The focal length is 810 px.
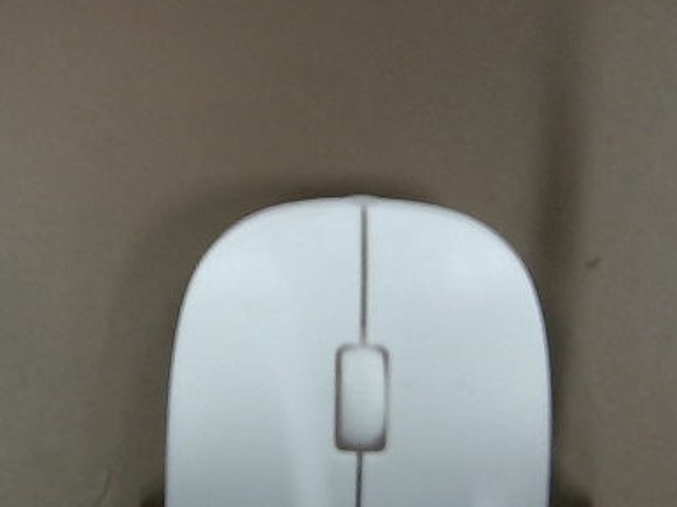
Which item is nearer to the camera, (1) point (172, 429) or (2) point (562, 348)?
(1) point (172, 429)

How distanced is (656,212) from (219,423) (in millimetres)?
79

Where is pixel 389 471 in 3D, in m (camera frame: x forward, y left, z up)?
(0.123, -0.008, -0.033)

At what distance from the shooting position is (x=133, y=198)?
0.437 feet

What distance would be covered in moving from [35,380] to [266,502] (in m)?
0.049

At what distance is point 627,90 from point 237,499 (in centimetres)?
8.8

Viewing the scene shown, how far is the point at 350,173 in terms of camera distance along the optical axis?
13.3 cm

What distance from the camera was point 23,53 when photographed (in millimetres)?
126

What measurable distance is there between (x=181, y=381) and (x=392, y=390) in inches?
1.25

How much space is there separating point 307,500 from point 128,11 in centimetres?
8.0

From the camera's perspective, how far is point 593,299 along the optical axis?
0.460 ft

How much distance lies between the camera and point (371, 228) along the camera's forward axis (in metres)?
0.122

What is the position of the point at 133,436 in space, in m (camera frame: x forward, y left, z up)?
(0.144, 0.037, -0.033)

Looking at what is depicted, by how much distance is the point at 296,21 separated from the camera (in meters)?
0.127

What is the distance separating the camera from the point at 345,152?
132 millimetres

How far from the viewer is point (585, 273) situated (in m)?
0.139

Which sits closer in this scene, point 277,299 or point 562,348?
point 277,299

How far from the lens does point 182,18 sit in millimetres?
126

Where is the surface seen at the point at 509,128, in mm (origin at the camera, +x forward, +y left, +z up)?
(132, -27, 20)

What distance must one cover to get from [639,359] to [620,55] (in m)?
0.052

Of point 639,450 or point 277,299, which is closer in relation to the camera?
point 277,299
